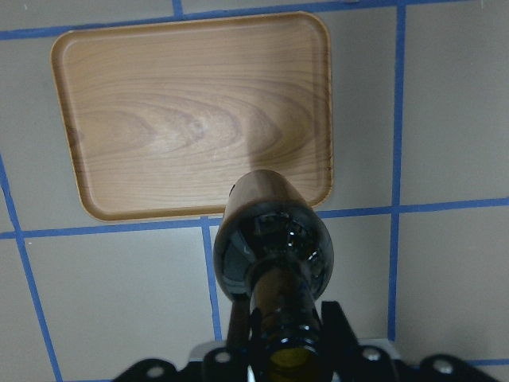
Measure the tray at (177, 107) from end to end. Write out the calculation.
Physical size ~ 31.0 cm
Opposite edges: (65, 128), (330, 107)
Apparent size = sqrt((330 - 65)**2 + (128 - 107)**2) = 266 px
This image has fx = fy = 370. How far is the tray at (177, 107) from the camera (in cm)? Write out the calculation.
Distance = focal length * physical size / apparent size = 370 * 31.0 / 266 = 43.1 cm
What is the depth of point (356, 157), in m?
0.442
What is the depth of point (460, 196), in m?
0.455
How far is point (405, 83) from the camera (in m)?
0.417
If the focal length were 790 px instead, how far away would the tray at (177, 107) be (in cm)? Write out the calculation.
Distance = focal length * physical size / apparent size = 790 * 31.0 / 266 = 92.1 cm
